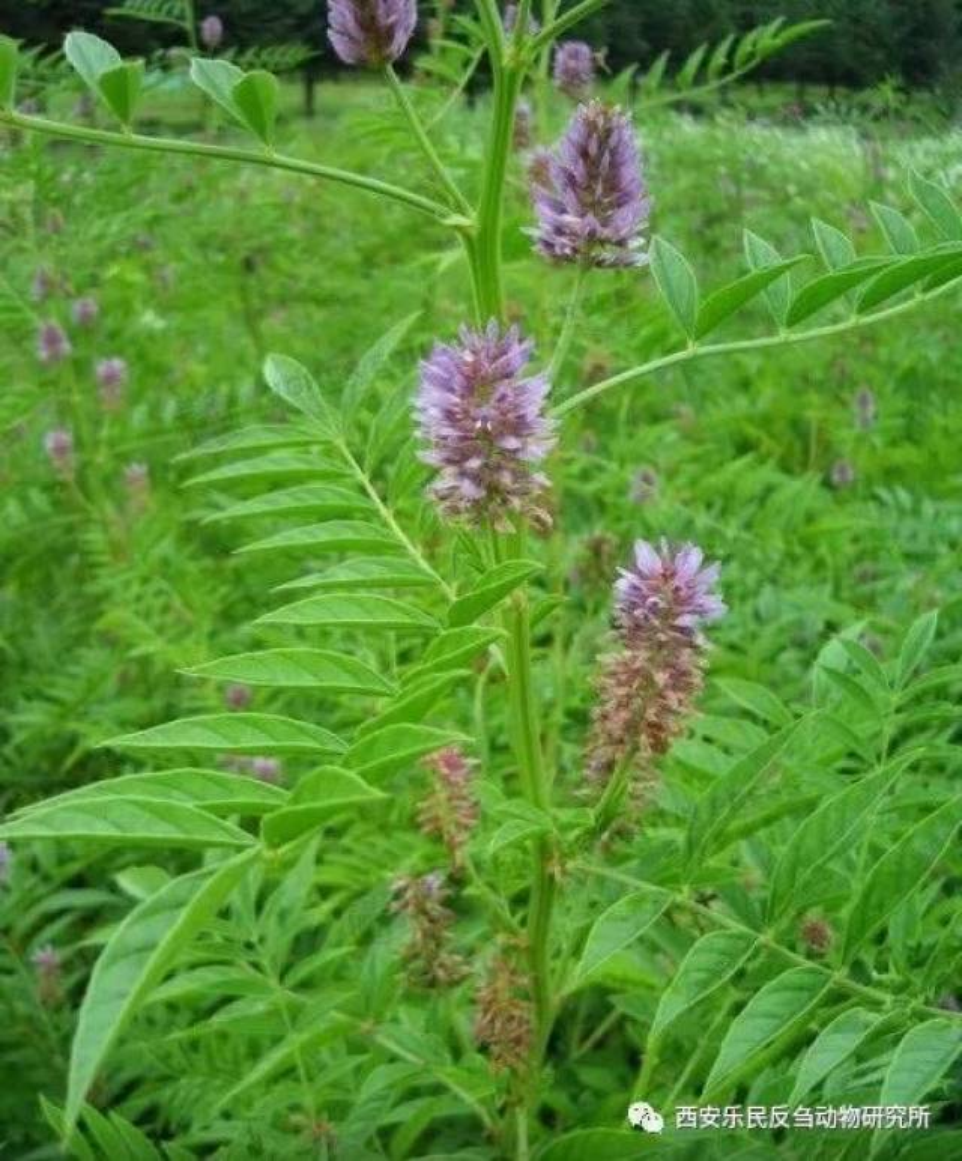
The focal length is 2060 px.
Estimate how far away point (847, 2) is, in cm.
58.2
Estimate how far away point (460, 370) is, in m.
0.42
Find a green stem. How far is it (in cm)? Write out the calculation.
Pixel: (537, 800)
Edges: (519, 593), (537, 1067)
Size in the image = sqrt((537 - 519)^2 + (1067 - 593)^2) = 474 px
Real size: about 10.5 cm
Depth = focal length * real size / size in the image = 2060 * 10.5 / 474 = 45.6 cm
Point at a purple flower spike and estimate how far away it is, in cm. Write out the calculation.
Pixel: (651, 657)
Edges: (636, 805), (684, 546)
Size in the image = sqrt((684 - 636)^2 + (805 - 546)^2) = 263 px
Real size: about 5.5 cm
Depth = focal length * real size / size in the image = 2060 * 5.5 / 263 = 43.1 cm
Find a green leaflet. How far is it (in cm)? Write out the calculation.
Pixel: (140, 966)
Edges: (65, 1122), (245, 851)
Size in the image = sqrt((245 - 65)^2 + (1122 - 851)^2) = 325 px
Real size: about 4.9 cm
Depth = focal length * real size / size in the image = 2060 * 4.9 / 325 = 31.1 cm
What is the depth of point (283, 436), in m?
0.47
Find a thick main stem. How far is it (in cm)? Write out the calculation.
Pixel: (514, 614)
Edges: (487, 0), (523, 1155)
Size in the image = sqrt((523 - 487)^2 + (1155 - 0)^2) = 1156 px
Real size: about 24.8 cm
Depth = focal length * real size / size in the image = 2060 * 24.8 / 1156 = 44.2 cm
